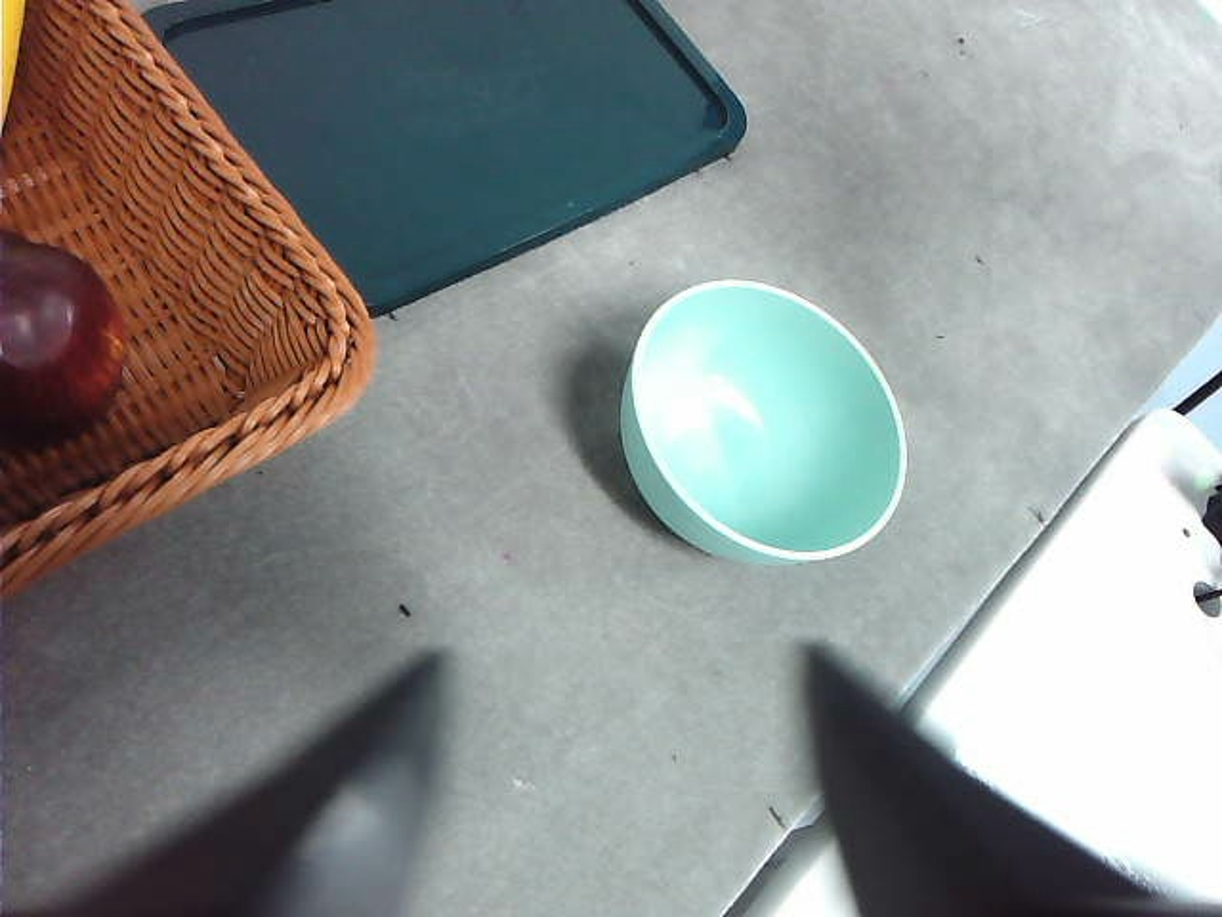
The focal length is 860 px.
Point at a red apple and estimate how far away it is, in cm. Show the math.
Pixel: (62, 323)
Opposite edges: (63, 251), (63, 436)
Size in pixels = 436 − 251 = 185 px
Real size ≈ 5.5 cm
Depth = focal length × real size ÷ size in pixels = 860 × 5.5 ÷ 185 = 25.6 cm
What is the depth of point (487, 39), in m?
0.43
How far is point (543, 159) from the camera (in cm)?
41.6
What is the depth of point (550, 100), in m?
0.43
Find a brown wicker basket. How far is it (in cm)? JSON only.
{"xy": [125, 172], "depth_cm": 30.5}
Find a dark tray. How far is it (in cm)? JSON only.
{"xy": [440, 134], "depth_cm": 39.8}
